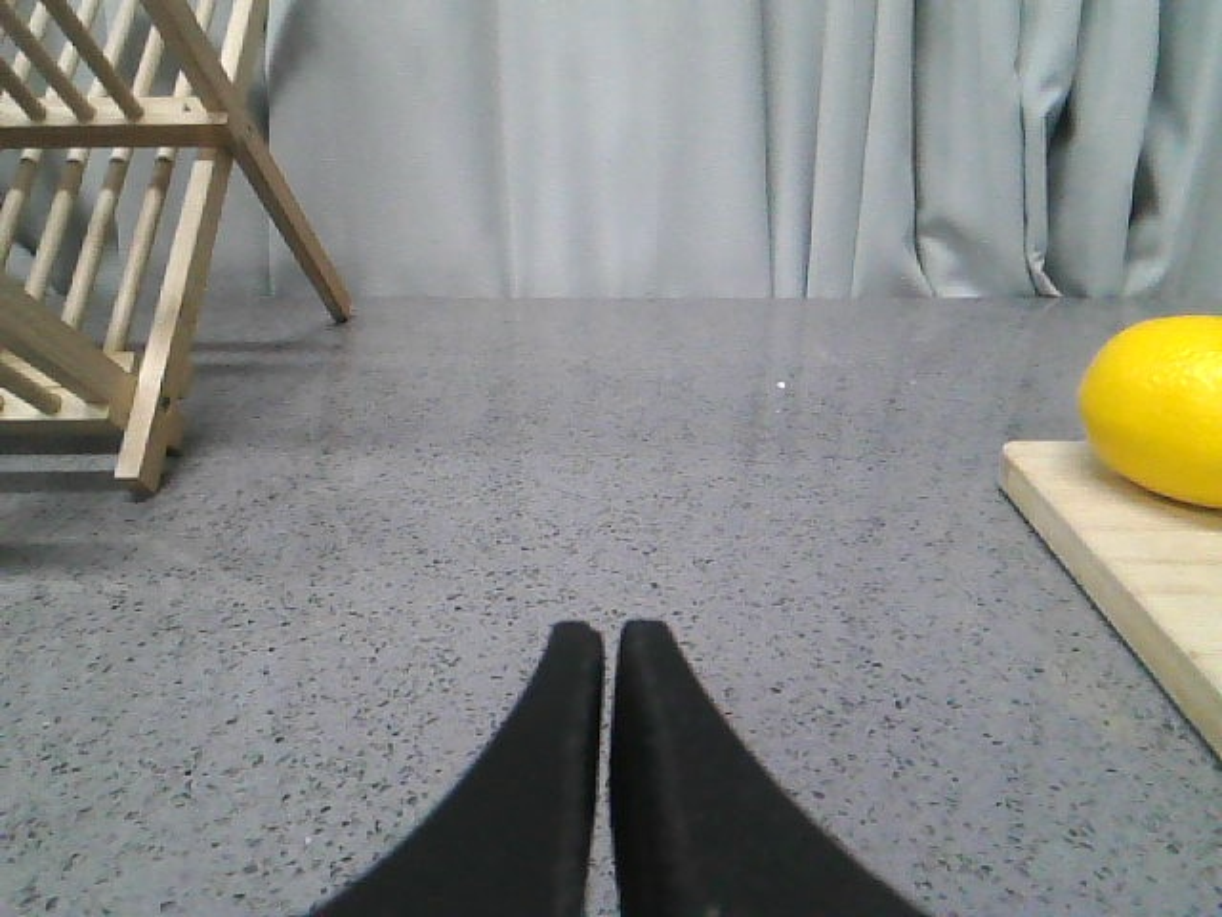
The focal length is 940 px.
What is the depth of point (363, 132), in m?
0.66
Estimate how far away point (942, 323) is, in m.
0.63
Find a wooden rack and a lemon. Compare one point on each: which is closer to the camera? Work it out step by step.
Wooden rack: at (186, 264), depth: about 42.3 cm
Lemon: at (1163, 405), depth: about 31.3 cm
Comparison: 31.3 < 42.3
Closer to the camera: lemon
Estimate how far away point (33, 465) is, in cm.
42.3
